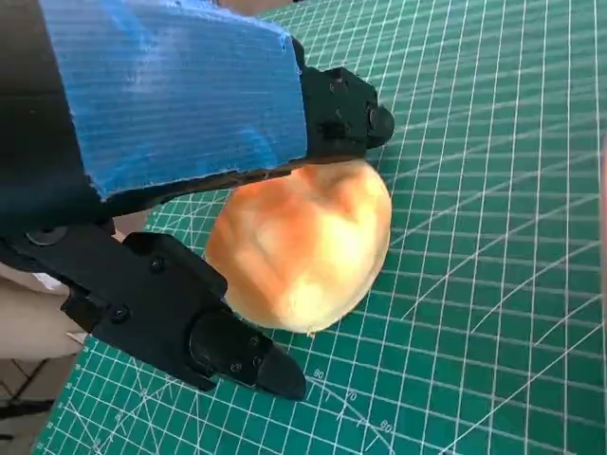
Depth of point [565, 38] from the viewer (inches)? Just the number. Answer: 7.0
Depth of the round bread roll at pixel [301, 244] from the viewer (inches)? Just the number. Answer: 4.9
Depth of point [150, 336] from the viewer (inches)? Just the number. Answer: 3.2
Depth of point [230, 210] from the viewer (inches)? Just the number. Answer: 5.6
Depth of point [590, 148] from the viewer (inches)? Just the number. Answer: 5.8
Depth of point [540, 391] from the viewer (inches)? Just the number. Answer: 4.6
